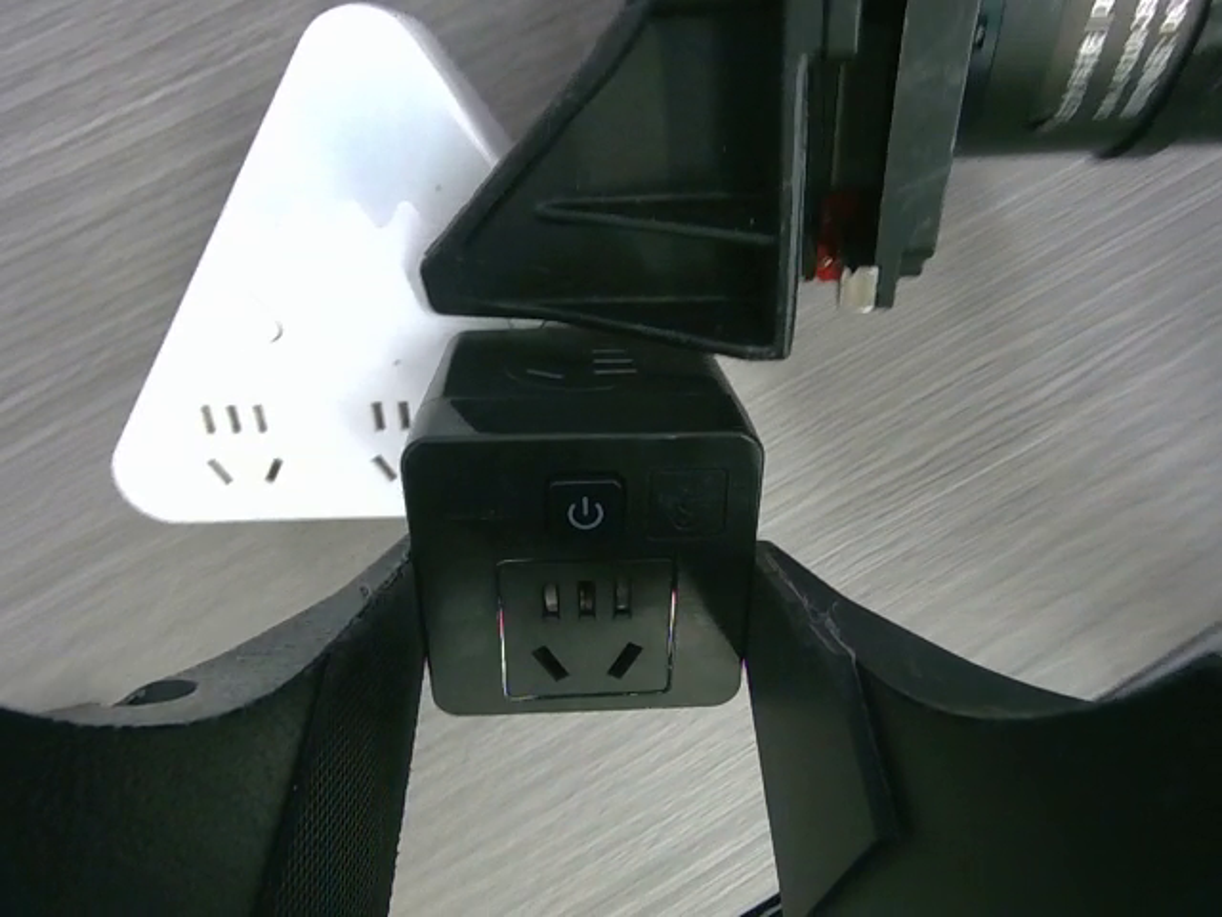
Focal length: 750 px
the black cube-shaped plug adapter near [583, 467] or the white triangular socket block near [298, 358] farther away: the white triangular socket block
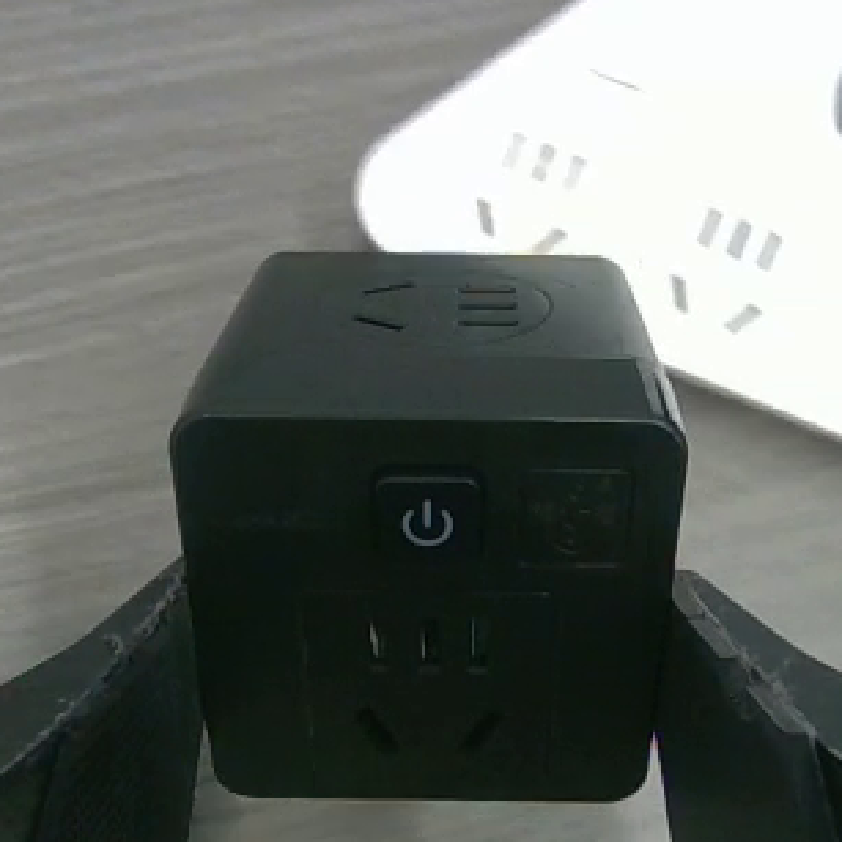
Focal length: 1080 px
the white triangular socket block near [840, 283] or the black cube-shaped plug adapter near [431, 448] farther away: the white triangular socket block
